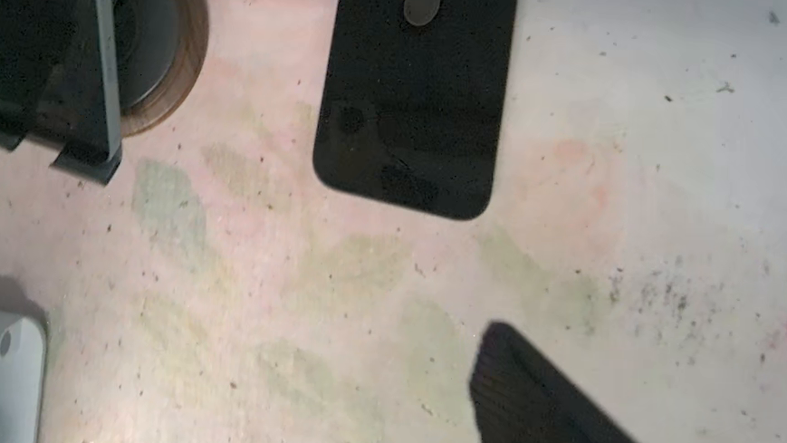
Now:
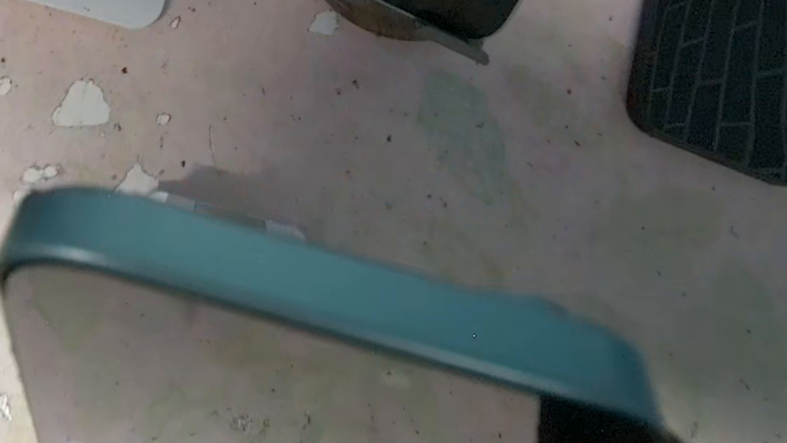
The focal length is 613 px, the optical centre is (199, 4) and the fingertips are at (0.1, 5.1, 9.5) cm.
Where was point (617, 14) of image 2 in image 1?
[305, 76]
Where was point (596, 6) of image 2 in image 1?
[286, 73]
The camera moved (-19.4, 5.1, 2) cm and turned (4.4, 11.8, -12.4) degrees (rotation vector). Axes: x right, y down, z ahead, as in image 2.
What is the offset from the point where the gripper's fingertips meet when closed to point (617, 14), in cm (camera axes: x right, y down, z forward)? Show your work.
In image 1: (305, 76)
Lens distortion: small
With the camera's turn undone = (305, 76) rotated by (-4.4, -11.8, 12.4) degrees = (156, 131)
Disparity in x = 156 - 617 = -461 px
Pixels from centre = 156 - 199 = -43 px
Depth = (focal length * move right - pixels from centre * move ahead) / disparity = (613 * (-19.4) - (-43) * 2) / (-461) = (-11892.2 - (-86)) / (-461) = -11806.2 / (-461) = 25.6 cm
Right of the camera = (x - centre x) * depth / focal length = (617 - 199) * 25.6 / 613 = 17.5 cm
Down from the camera = (y - centre y) * depth / focal length = (14 - 4) * 25.6 / 613 = 0.4 cm
Offset = (right, down, depth) - fingertips = (17.5, 0.4, 25.6) - (0.1, 5.1, 9.5) = (17.4, -4.7, 16.1) cm
Between the fingers? no
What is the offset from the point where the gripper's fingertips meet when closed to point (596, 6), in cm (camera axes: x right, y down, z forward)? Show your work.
In image 1: (286, 73)
Lens distortion: small
With the camera's turn undone = (286, 73) rotated by (-4.4, -11.8, 12.4) degrees = (138, 124)
Disparity in x = 138 - 596 = -458 px
Pixels from centre = 138 - 199 = -61 px
Depth = (focal length * move right - pixels from centre * move ahead) / disparity = (613 * (-19.4) - (-61) * 2) / (-458) = (-11892.2 - (-122)) / (-458) = -11770.2 / (-458) = 25.7 cm
Right of the camera = (x - centre x) * depth / focal length = (596 - 199) * 25.7 / 613 = 16.6 cm
Down from the camera = (y - centre y) * depth / focal length = (6 - 4) * 25.7 / 613 = 0.1 cm
Offset = (right, down, depth) - fingertips = (16.6, 0.1, 25.7) - (0.1, 5.1, 9.5) = (16.5, -5.0, 16.2) cm
Between the fingers? no
